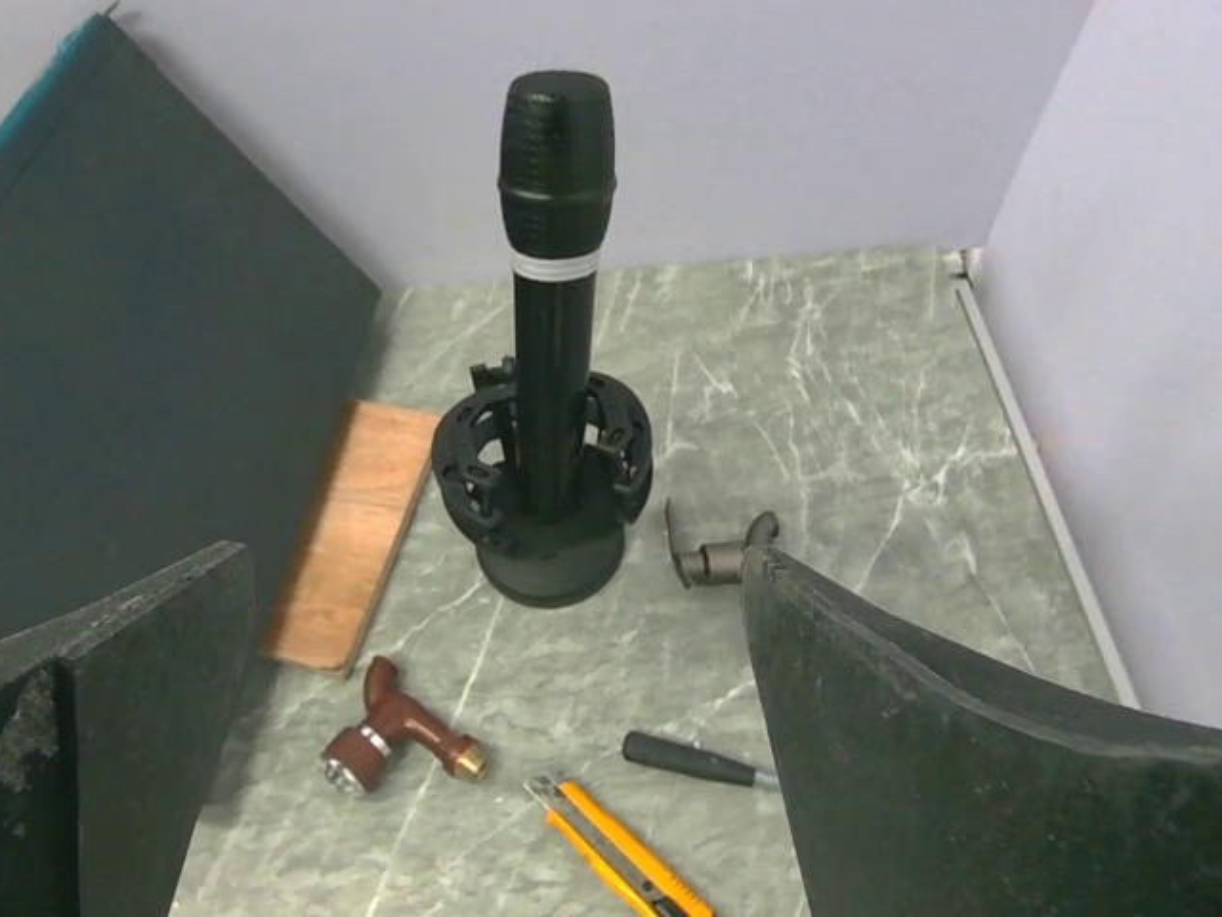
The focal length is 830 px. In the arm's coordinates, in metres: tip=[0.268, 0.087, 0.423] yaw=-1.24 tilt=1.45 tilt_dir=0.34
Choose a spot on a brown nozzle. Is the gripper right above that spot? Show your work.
Brown nozzle: pixel (396, 736)
Where the gripper would land: (610, 863)
Offset right in the picture ≈ -0.132 m
Offset up in the picture ≈ 0.076 m
Picture right, in the arm's axes = (cos(yaw), sin(yaw)) = (cos(-1.24), sin(-1.24)) = (0.325, -0.946)
Picture up, in the arm's axes = (-sin(yaw), cos(yaw)) = (0.946, 0.325)
Move = offset right · picture right + offset up · picture up = -0.132 · (0.325, -0.946) + 0.076 · (0.946, 0.325) = (0.029, 0.150) m
New position = tip + move = (0.268, 0.087) + (0.029, 0.150) = (0.297, 0.237) m
Length of the move = √(0.029² + 0.150²) = 0.153 m
Lined up (within 0.02 m)? 0.153 ≥ 0.02, so no
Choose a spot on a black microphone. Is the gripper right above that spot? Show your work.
Black microphone: pixel (552, 230)
Where the gripper would land: (610, 863)
Offset right in the picture ≈ 0.005 m (measured parallel to the ground, though from here the point appears left of the landing spot)
Offset up in the picture ≈ 0.176 m
Picture right, in the arm's axes = (cos(yaw), sin(yaw)) = (cos(-1.24), sin(-1.24)) = (0.325, -0.946)
Picture up, in the arm's axes = (-sin(yaw), cos(yaw)) = (0.946, 0.325)
Move = offset right · picture right + offset up · picture up = 0.005 · (0.325, -0.946) + 0.176 · (0.946, 0.325) = (0.168, 0.052) m
New position = tip + move = (0.268, 0.087) + (0.168, 0.052) = (0.436, 0.139) m
Length of the move = √(0.168² + 0.052²) = 0.176 m
Lined up (within 0.02 m)? 0.176 ≥ 0.02, so no
